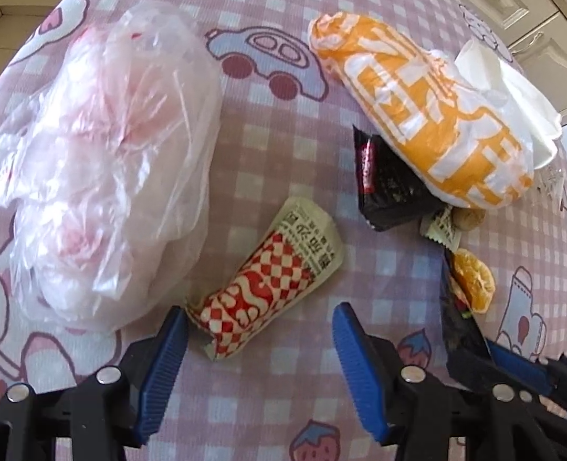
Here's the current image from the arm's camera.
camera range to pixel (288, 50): 15.7 cm
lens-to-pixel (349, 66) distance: 13.0 cm
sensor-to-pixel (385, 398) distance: 7.1 cm
